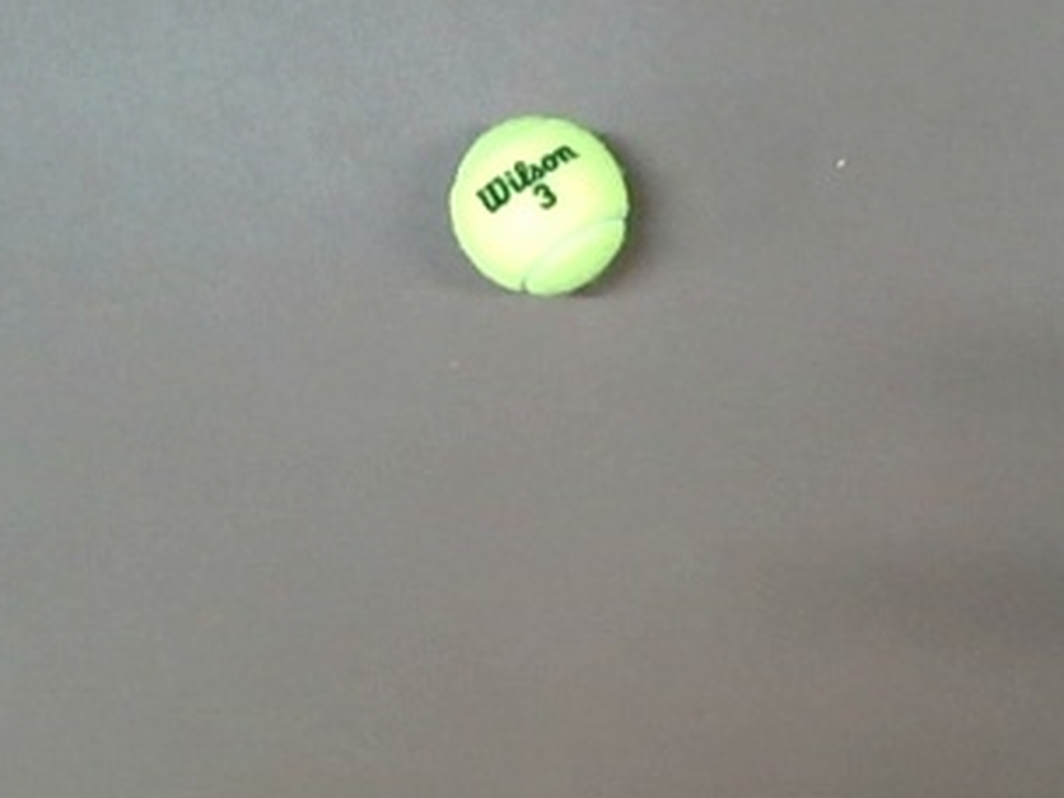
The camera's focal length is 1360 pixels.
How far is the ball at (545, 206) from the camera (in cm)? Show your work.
Physical size ≈ 6.7 cm
Edges: (451, 188), (623, 222)
Size in the image = √((623 - 451)² + (222 - 188)²) = 175 px
Distance = focal length × physical size / size in the image = 1360 × 6.7 / 175 = 52.1 cm
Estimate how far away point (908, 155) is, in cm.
56.3
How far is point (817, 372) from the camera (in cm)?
58.3
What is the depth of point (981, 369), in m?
0.581
